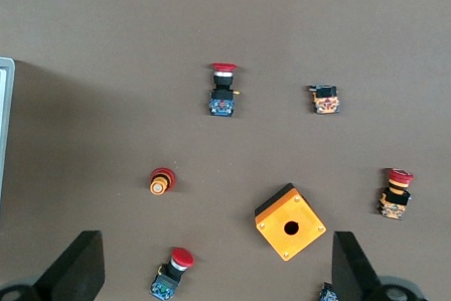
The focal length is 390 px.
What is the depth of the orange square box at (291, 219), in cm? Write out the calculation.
Real span ≈ 7.9 cm
Opposite edges: (266, 239), (309, 206)
Span in pixels = √((309 − 266)² + (239 − 206)²) = 54 px
Distance = focal length × real span / span in pixels = 390 × 7.9 / 54 = 57.1 cm
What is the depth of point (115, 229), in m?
0.619
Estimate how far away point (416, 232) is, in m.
0.644
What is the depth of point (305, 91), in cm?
61.2
